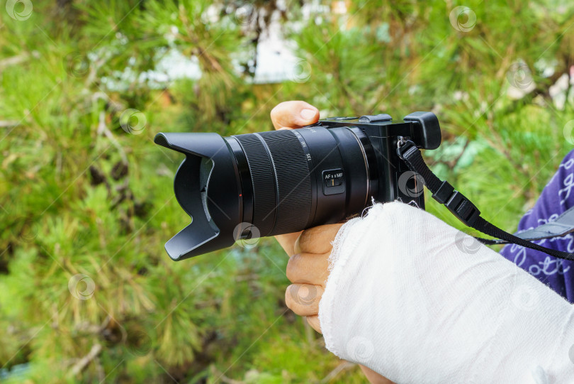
The 3D distance between the lens barrel seen at 302,176 and the strap buckle seen at 457,204 comes to 103 millimetres.
A straight line from the camera seen at 292,176 to the point at 499,282 would be 144 millimetres long.
The distance of the focus ring seen at 290,180 from the lens hood seen at 202,196 is about 63 millimetres.
The lens barrel seen at 302,176 appears at a camera distance of 421 millimetres.
The distance from the camera to the point at 499,282 is 372 millimetres.
Seen from the camera, the lens hood seen at 202,196 lies at a depth of 436 millimetres.
Measured in 3D, the distance from the point at 550,209 to the point at 328,206 is 177 millimetres.
Measured from the camera, the farther of the point at 24,127 and the strap buckle seen at 457,204 is the point at 24,127.
